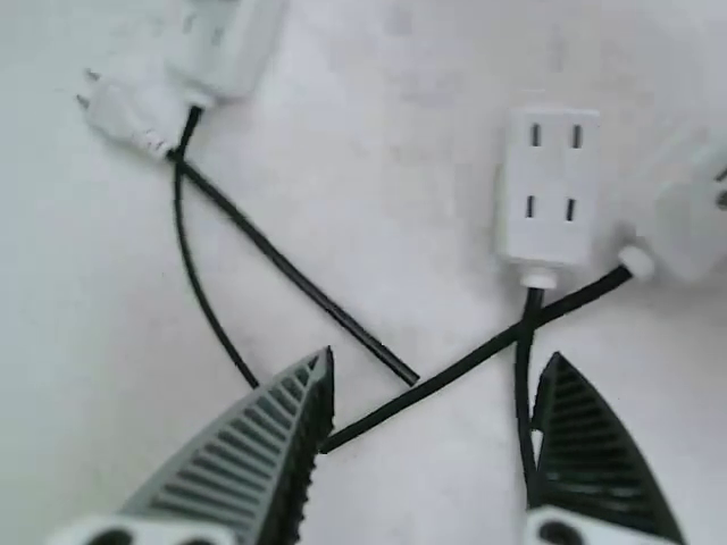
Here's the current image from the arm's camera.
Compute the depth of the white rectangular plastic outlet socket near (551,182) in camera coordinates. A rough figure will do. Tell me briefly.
0.16 m.
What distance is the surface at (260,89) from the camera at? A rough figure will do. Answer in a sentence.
It's roughly 0.18 m from the lens.
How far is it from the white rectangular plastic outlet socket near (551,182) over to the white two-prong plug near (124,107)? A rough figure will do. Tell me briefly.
Estimated: 0.15 m.
